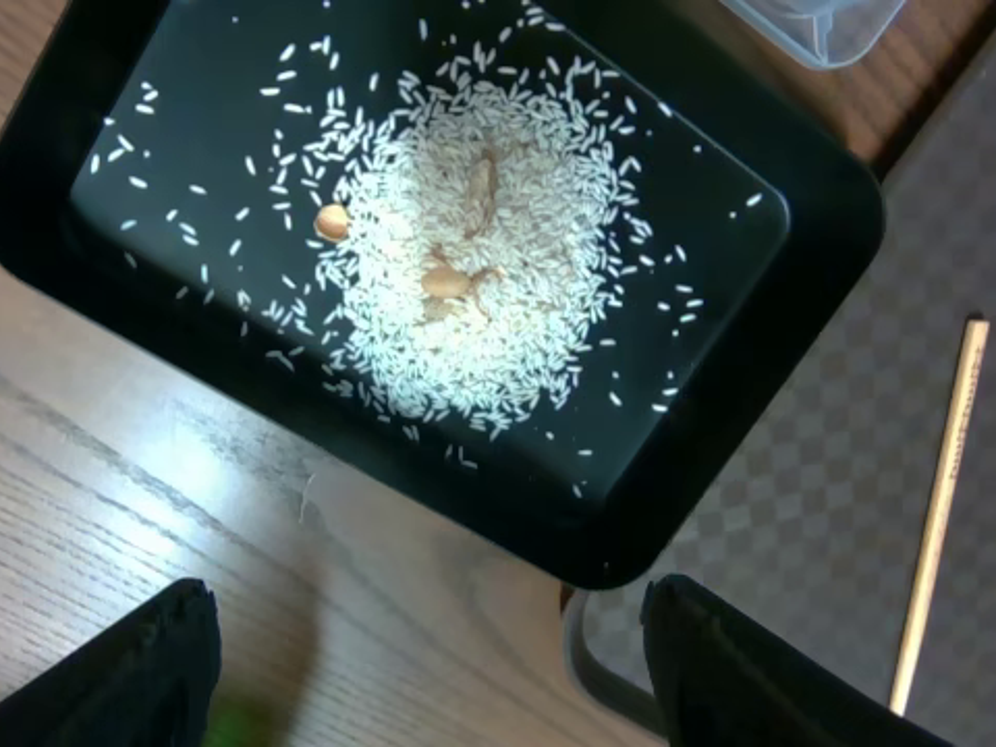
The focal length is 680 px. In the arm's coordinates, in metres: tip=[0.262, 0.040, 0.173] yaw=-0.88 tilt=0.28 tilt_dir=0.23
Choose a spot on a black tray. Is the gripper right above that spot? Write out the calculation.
Black tray: at (723, 144)
Spot straight below the gripper: (366, 366)
Offset right in the picture ≈ 0.142 m
Offset up in the picture ≈ 0.089 m
Picture right, in the arm's axes = (cos(yaw), sin(yaw)) = (cos(-0.88), sin(-0.88)) = (0.637, -0.771)
Picture up, in the arm's axes = (-sin(yaw), cos(yaw)) = (0.771, 0.637)
Move = offset right × picture right + offset up × picture up = 0.142 × (0.637, -0.771) + 0.089 × (0.771, 0.637) = (0.159, -0.053) m
New position = tip + move = (0.262, 0.040) + (0.159, -0.053) = (0.421, -0.013) m
Length of the move = √(0.159² + (-0.053)²) = 0.168 m
Lined up (within 0.02 m)? 0.168 ≥ 0.02, so no
